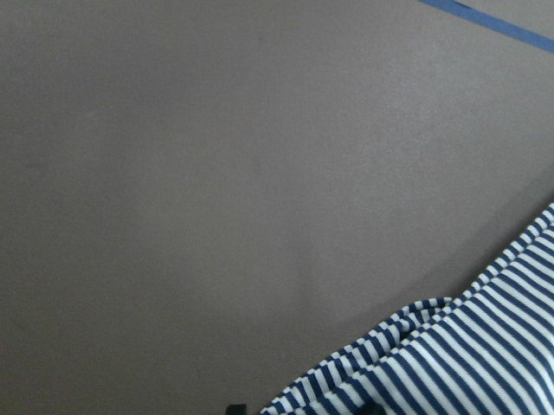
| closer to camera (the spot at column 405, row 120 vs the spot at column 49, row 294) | spot at column 49, row 294 |
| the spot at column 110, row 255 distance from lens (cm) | 16.8 |
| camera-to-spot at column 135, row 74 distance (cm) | 19.1 |
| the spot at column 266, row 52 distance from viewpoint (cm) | 20.6 |
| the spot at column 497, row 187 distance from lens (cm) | 20.8 |
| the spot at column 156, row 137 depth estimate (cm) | 18.5 |
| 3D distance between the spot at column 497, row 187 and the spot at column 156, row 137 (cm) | 17.2 |
